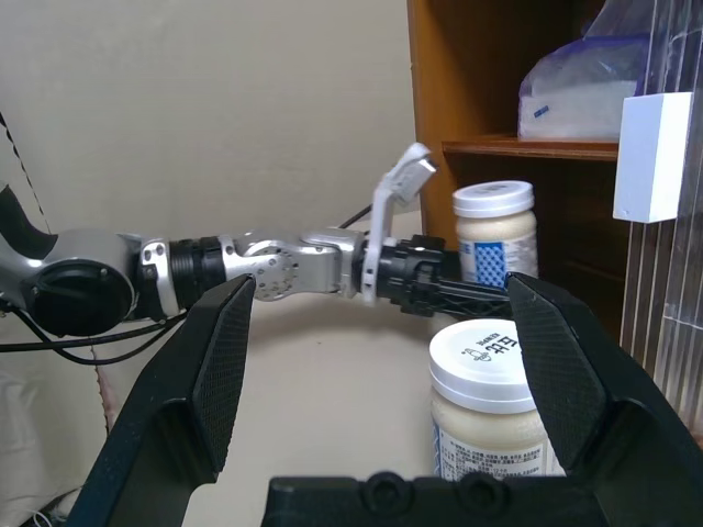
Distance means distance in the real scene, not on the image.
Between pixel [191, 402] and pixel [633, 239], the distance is 24.4 cm.
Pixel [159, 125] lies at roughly 91.5 cm from the camera.
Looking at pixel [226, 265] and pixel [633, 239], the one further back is pixel [226, 265].
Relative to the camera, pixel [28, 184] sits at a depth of 86.2 cm.
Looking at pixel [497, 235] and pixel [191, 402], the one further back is pixel [497, 235].
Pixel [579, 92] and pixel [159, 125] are 86.0 cm apart.
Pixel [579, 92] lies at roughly 28.1 cm from the camera.
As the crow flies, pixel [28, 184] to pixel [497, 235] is 94.5 cm.
